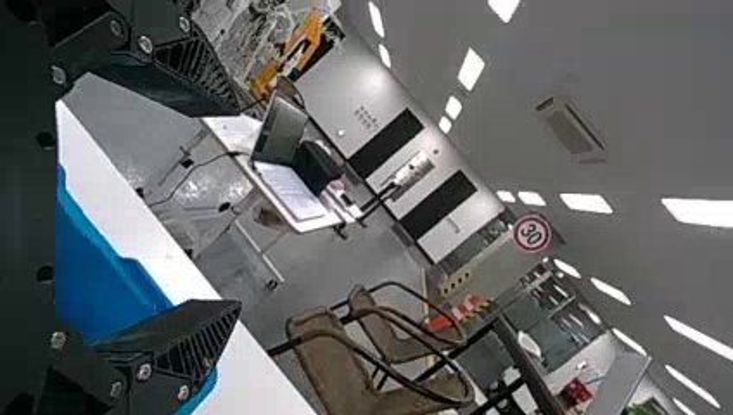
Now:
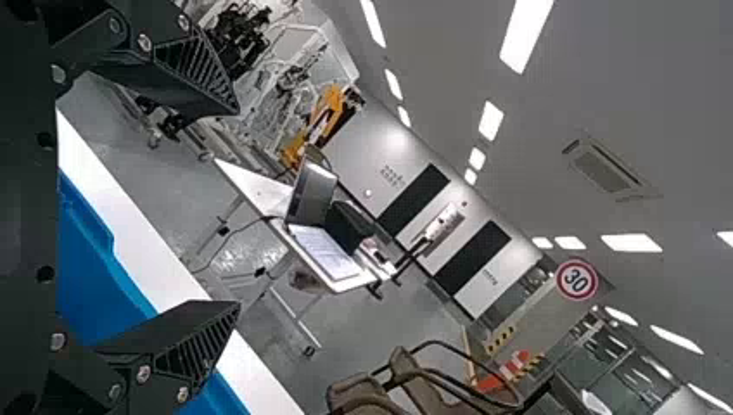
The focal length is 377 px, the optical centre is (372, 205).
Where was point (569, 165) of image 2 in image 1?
[541, 122]
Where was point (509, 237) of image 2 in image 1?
[475, 188]
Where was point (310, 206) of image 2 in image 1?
[278, 144]
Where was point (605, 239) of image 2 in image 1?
[564, 197]
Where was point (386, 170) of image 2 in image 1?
[361, 111]
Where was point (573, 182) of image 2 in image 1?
[542, 140]
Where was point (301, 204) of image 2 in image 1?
[269, 141]
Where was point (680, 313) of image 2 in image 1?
[617, 269]
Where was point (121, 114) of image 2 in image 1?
hidden
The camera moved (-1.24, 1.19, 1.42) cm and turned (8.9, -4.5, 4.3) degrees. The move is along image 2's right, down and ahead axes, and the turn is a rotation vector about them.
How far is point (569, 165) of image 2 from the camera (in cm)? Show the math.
In image 1: (541, 122)
Lens distortion: small
With the camera's turn undone = (541, 122) rotated by (-8.9, 4.5, -4.3) degrees = (568, 166)
Parallax in x = 568 − 569 = -1 px, too small to triangulate
Depth by eye ≈ 434.5 cm
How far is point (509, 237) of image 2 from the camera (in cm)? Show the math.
In image 1: (475, 188)
Lens distortion: small
With the camera's turn undone = (475, 188) rotated by (-8.9, 4.5, -4.3) degrees = (509, 238)
Parallax in y = 238 − 237 = 1 px, too small to triangulate
Depth by eye ≈ 865.2 cm
